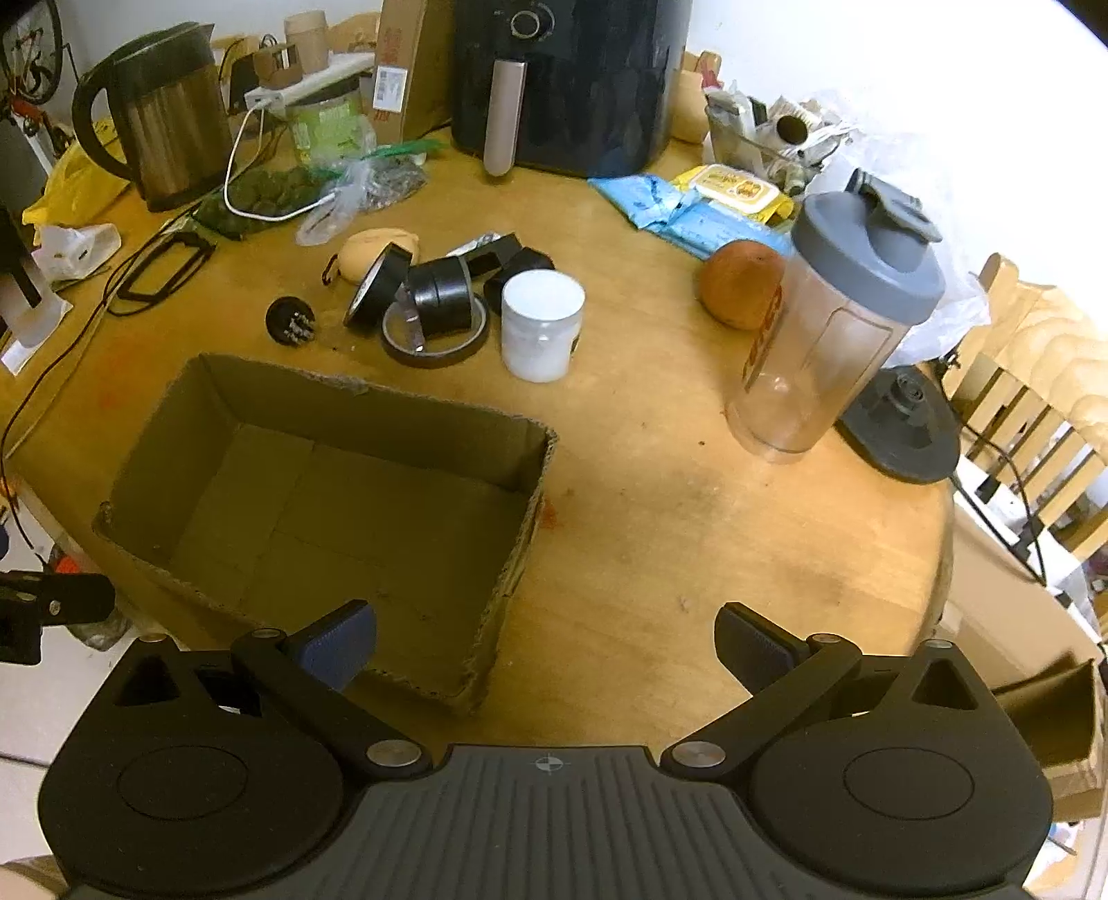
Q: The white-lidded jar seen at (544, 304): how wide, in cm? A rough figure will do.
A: 5 cm.
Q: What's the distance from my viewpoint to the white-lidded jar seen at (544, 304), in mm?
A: 316 mm.
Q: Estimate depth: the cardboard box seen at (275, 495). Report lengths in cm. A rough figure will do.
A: 30 cm.
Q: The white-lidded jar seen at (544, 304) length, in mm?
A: 78 mm.
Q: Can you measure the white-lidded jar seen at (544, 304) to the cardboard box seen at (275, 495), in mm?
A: 209 mm.
